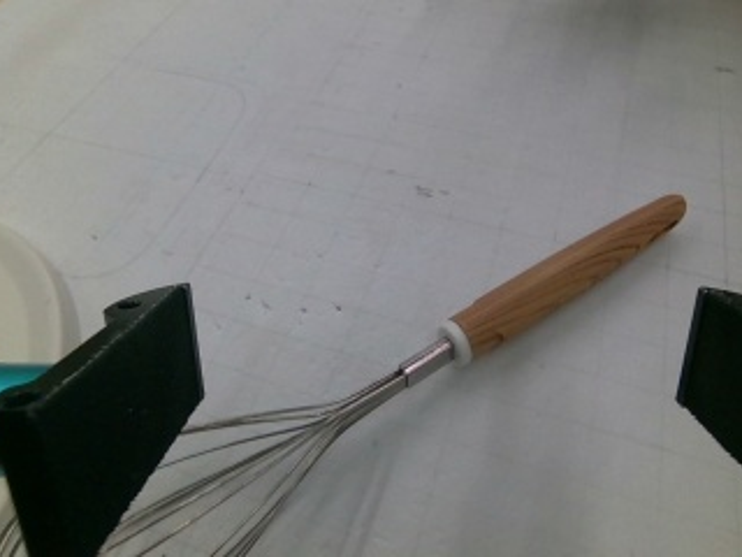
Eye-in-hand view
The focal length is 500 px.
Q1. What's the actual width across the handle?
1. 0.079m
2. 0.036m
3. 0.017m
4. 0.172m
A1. 3.

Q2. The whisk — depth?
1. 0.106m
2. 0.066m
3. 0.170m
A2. 3.

